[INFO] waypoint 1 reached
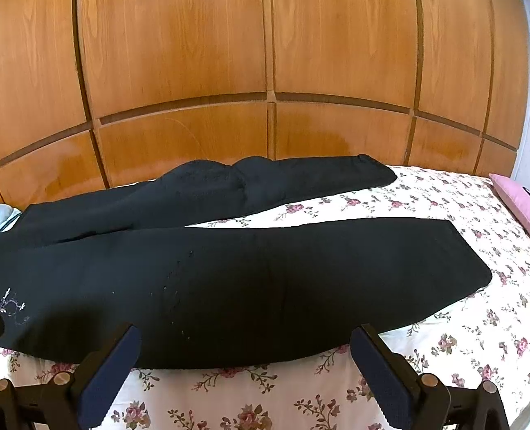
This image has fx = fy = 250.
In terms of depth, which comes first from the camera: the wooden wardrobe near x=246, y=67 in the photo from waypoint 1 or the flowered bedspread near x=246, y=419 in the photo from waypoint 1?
flowered bedspread
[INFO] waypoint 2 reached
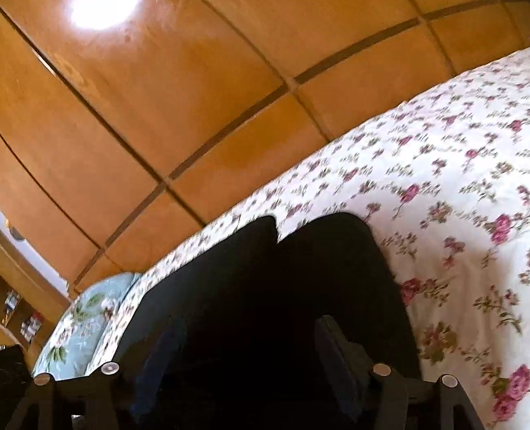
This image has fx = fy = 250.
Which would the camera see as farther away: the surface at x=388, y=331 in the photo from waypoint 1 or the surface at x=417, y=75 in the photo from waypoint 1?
surface at x=417, y=75 in the photo from waypoint 1
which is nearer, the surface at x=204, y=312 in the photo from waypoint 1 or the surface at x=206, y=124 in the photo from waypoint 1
surface at x=204, y=312 in the photo from waypoint 1
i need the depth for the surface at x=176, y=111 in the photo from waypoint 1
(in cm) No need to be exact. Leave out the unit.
44
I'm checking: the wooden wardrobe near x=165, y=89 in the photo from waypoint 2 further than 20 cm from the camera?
yes
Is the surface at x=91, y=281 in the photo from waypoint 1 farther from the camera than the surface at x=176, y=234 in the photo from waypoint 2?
no
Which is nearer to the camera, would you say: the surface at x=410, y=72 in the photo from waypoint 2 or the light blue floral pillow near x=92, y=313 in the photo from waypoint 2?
surface at x=410, y=72 in the photo from waypoint 2
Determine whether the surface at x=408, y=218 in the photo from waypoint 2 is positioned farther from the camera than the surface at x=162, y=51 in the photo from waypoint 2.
no
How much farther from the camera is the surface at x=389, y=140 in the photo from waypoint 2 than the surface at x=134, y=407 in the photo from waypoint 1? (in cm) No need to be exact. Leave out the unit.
20
